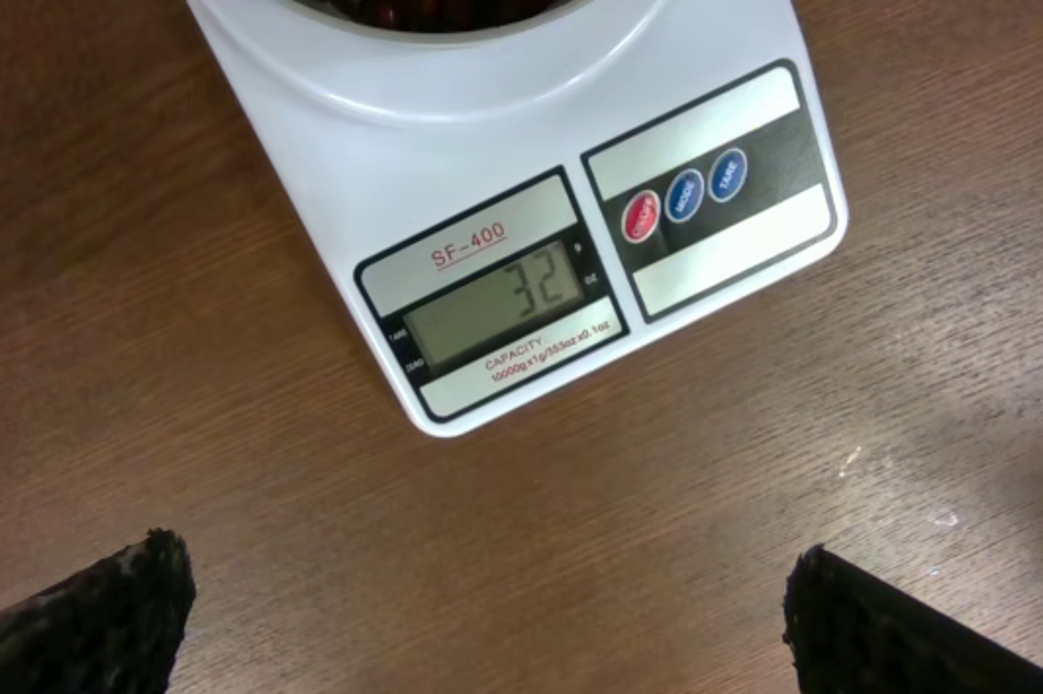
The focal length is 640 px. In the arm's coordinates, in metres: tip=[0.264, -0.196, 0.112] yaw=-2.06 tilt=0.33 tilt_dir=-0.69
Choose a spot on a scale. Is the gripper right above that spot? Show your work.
Scale: at (520, 218)
Going straight down, the gripper lands at: (474, 419)
Error right in the image ~ 0.012 m
Error up in the image ~ 0.061 m
Image right, in the arm's axes = (cos(yaw), sin(yaw)) = (cos(-2.06), sin(-2.06)) = (-0.470, -0.883)
Image up, in the arm's axes = (-sin(yaw), cos(yaw)) = (0.883, -0.470)
Move = error right * image right + error up * image up = 0.012 * (-0.470, -0.883) + 0.061 * (0.883, -0.470) = (0.048, -0.039) m
Target = tip + move = (0.264, -0.196) + (0.048, -0.039) = (0.312, -0.235) m
Distance to move = sqrt(0.048**2 + (-0.039)**2) = 0.062 m
Lined up (within 0.02 m)? 0.062 >= 0.02, so no
